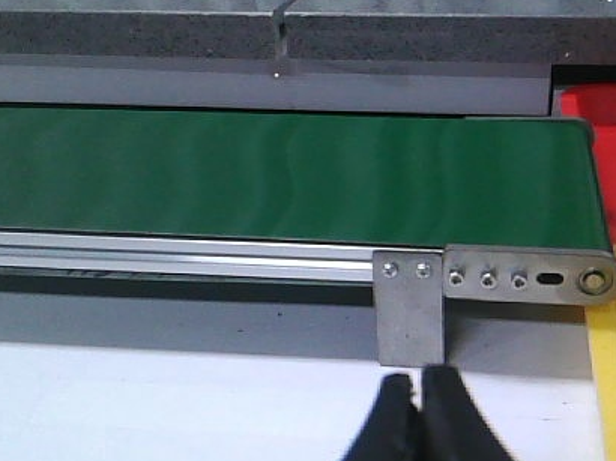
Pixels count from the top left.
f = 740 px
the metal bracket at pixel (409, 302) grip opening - 3.2 cm
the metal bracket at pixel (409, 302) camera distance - 35.1 cm
